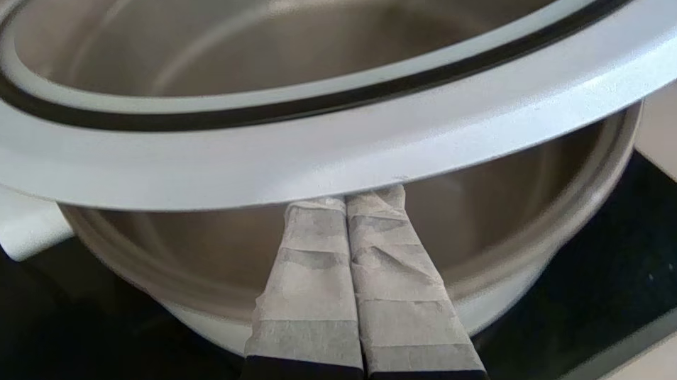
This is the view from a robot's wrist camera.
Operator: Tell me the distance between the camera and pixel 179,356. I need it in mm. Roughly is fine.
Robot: 281 mm
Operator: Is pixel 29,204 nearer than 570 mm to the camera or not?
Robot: yes
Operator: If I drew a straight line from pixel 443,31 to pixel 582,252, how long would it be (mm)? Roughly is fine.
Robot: 184 mm
